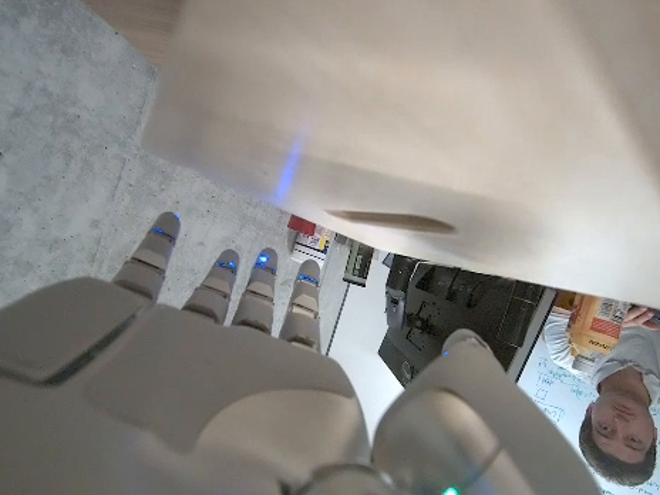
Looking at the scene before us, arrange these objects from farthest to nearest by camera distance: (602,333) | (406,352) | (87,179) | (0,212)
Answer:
(406,352) > (602,333) > (87,179) > (0,212)

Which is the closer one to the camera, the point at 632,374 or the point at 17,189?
the point at 17,189

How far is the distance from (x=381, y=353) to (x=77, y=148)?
1.002 m

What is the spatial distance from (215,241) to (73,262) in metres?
0.255

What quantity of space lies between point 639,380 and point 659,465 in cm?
77.5

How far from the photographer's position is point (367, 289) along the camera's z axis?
2.142 m

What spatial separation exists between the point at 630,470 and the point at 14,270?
1.526 m

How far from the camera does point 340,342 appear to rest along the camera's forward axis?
2.152 m

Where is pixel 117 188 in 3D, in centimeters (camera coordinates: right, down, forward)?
(-25.9, -6.6, 36.8)

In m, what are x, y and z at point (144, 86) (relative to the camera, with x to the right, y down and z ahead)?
(-0.222, -0.177, 0.365)

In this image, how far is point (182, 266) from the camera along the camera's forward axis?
0.516 meters

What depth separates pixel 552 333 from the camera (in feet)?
4.198

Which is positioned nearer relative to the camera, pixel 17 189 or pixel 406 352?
pixel 17 189

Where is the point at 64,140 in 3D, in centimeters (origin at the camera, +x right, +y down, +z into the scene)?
(-26.6, -9.9, 30.1)

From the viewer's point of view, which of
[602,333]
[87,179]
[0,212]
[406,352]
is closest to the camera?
[0,212]

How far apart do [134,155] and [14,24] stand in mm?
148

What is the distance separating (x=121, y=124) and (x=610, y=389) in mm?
1500

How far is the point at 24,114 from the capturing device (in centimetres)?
26.6

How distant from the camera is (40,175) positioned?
0.289 m

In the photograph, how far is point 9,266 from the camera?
284mm

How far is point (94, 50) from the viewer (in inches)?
12.01

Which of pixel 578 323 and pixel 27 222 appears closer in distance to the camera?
pixel 27 222

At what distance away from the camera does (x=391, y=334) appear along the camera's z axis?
1062 mm
